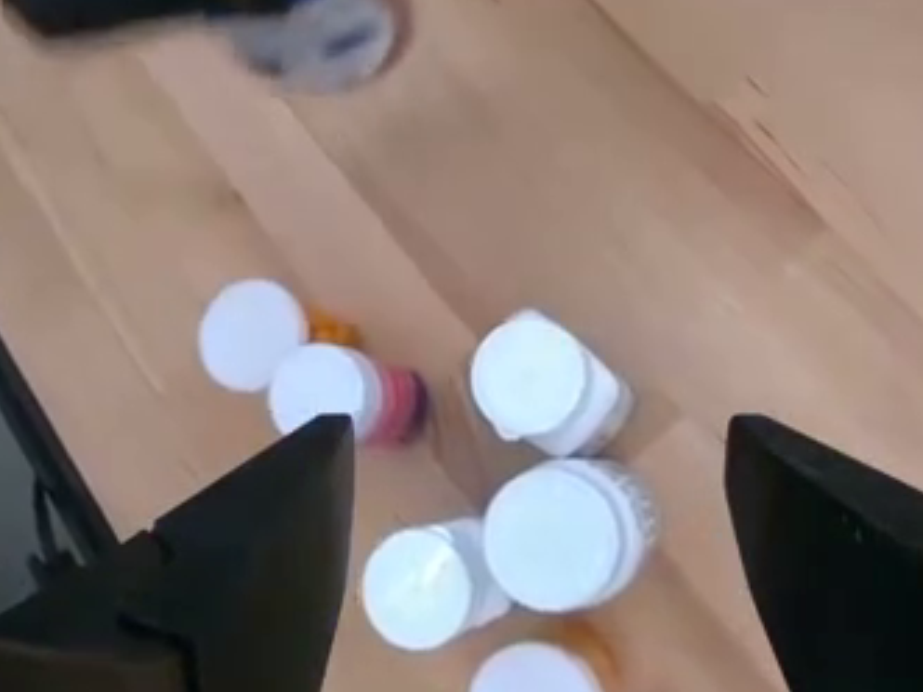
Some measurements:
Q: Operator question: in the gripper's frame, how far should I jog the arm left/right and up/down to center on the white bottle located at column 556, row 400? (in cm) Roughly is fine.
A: Shift 2 cm right and 8 cm down.
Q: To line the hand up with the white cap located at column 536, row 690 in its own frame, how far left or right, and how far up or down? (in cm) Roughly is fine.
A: It's 1 cm right and 17 cm down.
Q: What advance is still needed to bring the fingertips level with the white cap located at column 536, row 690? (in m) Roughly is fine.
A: Close to 0.14 m.
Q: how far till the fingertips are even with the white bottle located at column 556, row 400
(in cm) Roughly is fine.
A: 17 cm in the pointing direction.
